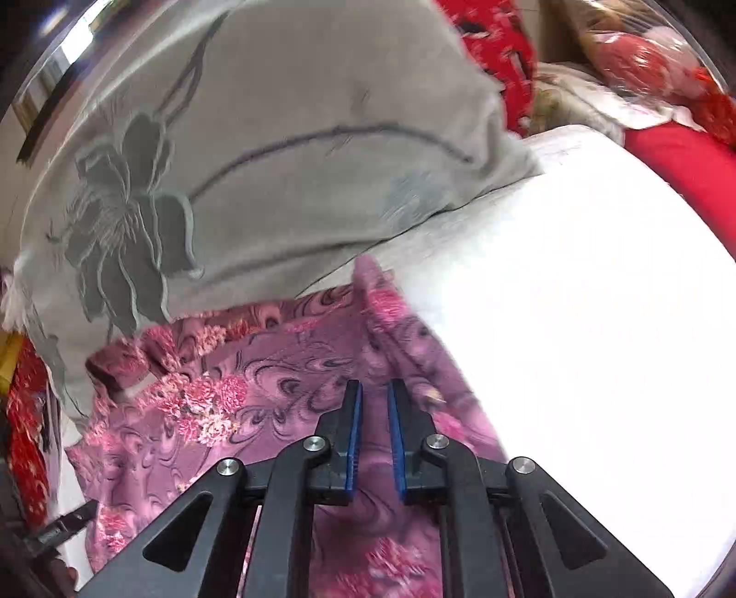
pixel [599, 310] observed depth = 10.9 cm
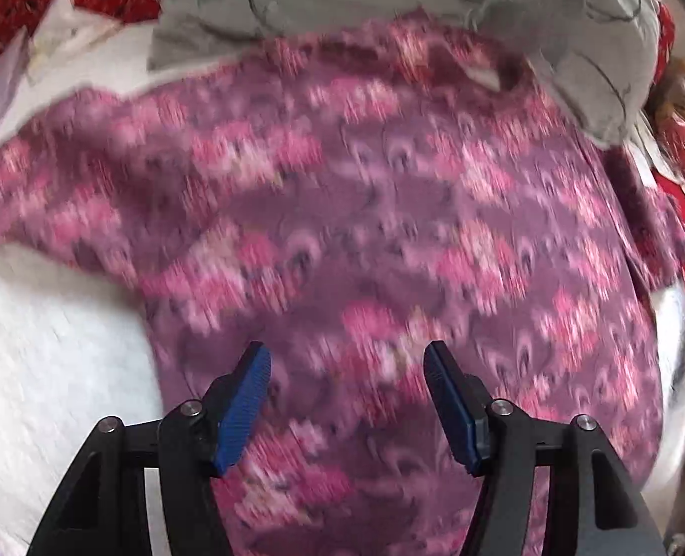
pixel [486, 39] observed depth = 20.7 cm
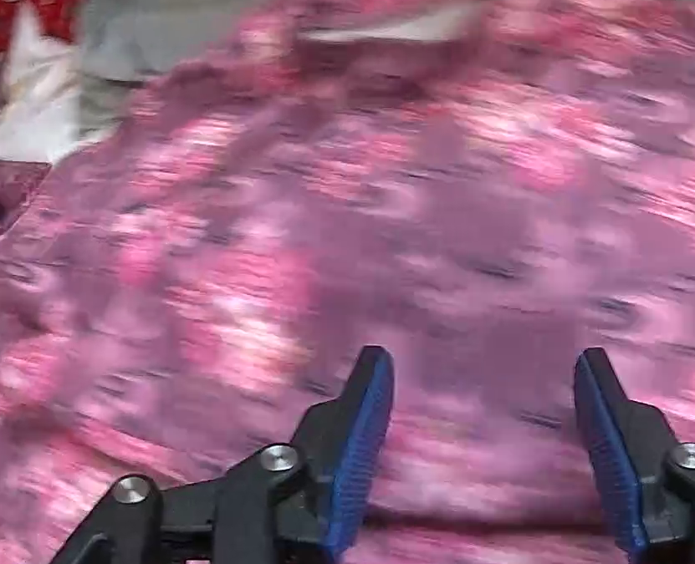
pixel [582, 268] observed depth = 14.5 cm
